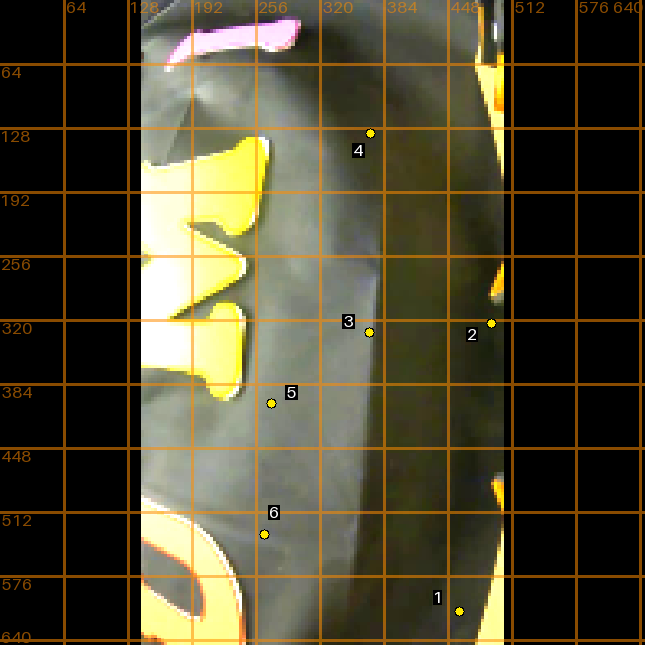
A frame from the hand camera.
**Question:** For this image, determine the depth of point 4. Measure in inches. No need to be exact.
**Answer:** 14

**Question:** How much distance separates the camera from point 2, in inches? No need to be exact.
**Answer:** 12

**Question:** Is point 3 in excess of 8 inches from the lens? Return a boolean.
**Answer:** true

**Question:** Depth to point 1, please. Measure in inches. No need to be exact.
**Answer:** 9

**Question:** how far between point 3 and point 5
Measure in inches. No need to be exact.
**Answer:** 5

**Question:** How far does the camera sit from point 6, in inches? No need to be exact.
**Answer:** 11

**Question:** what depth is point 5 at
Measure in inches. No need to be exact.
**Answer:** 12

